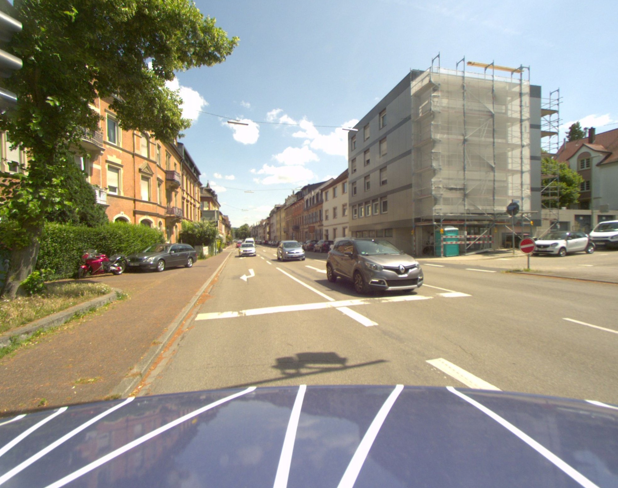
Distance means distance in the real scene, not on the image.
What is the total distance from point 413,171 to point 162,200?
21429 mm

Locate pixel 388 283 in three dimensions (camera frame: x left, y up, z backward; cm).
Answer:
(-217, -110, -796)

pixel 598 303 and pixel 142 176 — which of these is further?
pixel 142 176

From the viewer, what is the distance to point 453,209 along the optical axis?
21.8 metres

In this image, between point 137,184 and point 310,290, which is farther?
point 137,184

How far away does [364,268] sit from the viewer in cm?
801

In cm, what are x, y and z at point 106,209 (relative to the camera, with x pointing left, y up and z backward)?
(1240, 210, -1723)

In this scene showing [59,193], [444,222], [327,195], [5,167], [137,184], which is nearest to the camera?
[59,193]

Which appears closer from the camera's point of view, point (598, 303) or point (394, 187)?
point (598, 303)

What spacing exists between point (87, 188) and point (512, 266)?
21559 millimetres

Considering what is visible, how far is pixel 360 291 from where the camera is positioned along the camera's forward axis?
8.12m

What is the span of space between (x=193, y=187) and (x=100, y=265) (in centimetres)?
3123

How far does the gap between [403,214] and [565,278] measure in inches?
575

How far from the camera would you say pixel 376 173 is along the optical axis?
2899 cm

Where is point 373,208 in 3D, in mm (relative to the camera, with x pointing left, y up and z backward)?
(-6594, 3717, -29765)

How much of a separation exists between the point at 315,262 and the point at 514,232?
16.3 metres

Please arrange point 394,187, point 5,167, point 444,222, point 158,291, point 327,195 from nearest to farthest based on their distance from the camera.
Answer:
point 158,291
point 5,167
point 444,222
point 394,187
point 327,195

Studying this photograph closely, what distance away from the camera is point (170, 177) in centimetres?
2642

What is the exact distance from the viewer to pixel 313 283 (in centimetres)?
1101

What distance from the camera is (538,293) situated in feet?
26.6

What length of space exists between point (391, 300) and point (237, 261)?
18.9 m

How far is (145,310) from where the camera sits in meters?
6.88

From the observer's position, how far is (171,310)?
22.9 feet
